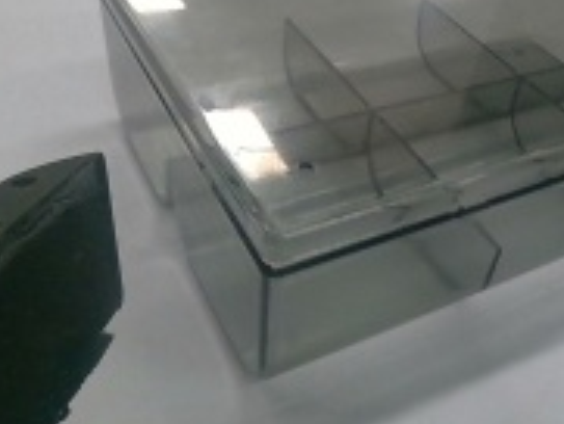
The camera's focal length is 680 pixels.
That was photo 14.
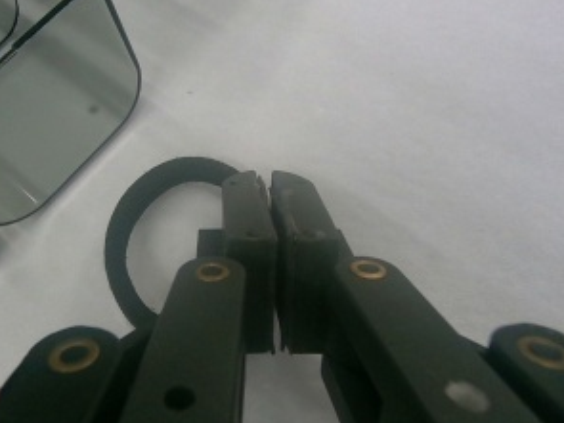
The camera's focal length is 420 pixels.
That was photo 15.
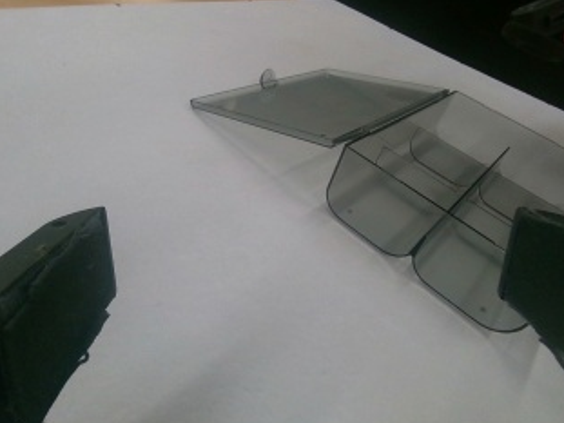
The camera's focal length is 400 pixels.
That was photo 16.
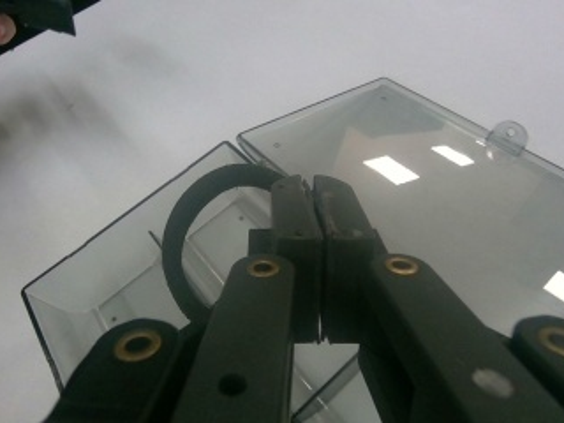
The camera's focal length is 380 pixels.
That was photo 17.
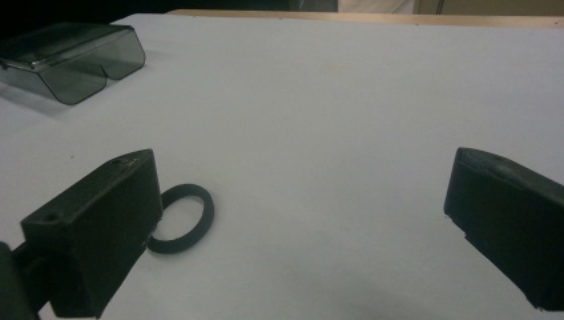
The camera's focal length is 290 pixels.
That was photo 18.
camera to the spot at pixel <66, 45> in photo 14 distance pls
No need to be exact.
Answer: 10 in from the camera.
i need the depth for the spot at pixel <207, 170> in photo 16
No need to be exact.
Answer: The camera is 9 in from the spot at pixel <207, 170> in photo 16.
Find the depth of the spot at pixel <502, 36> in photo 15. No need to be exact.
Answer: Close to 5 in.
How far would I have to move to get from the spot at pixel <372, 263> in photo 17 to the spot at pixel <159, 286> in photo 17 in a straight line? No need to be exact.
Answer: They're about 6 in apart.
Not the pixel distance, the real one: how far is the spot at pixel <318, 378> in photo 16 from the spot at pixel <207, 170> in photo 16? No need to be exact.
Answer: I'd say 5 in.
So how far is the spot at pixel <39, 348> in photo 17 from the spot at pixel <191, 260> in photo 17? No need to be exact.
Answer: 4 in
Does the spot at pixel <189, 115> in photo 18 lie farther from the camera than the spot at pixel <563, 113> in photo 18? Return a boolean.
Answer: true
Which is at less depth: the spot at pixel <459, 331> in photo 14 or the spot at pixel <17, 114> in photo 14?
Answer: The spot at pixel <459, 331> in photo 14 is the nearer one.
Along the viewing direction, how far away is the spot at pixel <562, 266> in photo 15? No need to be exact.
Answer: About 4 in from the camera.
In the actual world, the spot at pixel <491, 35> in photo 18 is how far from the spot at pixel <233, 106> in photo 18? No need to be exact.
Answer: I get 11 in.
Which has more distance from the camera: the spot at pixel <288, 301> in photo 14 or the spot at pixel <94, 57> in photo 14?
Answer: I think the spot at pixel <94, 57> in photo 14.
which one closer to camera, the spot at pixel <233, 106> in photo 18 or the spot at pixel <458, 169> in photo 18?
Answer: Looks like the spot at pixel <458, 169> in photo 18.
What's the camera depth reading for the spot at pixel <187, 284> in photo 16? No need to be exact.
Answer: 7 in, roughly.
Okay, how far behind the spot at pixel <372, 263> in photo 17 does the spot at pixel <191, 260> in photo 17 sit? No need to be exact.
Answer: Roughly 6 in.
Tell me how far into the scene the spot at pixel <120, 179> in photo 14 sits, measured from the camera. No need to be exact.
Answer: The depth is 8 in.
